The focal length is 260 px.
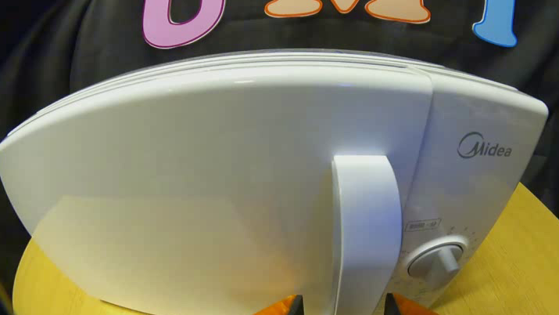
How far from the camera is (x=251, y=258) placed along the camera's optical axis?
12.6 cm

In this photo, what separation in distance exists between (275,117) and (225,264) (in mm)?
101

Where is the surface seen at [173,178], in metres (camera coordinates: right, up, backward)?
(-0.047, -0.008, -0.103)

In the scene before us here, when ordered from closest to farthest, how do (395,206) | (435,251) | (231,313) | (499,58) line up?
(395,206) < (435,251) < (231,313) < (499,58)

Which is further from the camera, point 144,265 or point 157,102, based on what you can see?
point 144,265

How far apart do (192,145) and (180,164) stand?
0.013 metres

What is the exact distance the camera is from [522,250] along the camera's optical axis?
0.206 m

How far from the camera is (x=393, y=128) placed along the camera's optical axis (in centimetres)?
8.0

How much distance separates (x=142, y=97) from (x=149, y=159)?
0.030 m

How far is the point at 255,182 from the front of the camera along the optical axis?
9.9cm

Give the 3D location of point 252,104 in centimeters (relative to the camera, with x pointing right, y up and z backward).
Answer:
(-1.0, 2.0, -8.1)

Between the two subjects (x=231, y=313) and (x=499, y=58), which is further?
(x=499, y=58)

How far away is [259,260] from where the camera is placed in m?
0.126

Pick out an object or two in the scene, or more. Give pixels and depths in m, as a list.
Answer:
- white microwave oven (219, 188): 0.103 m
- round timer knob (438, 258): 0.106 m
- yellow wooden table (532, 282): 0.154 m

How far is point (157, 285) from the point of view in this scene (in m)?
0.157

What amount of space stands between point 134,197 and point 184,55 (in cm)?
58.3

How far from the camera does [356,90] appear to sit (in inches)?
2.95

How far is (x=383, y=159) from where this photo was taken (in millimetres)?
84
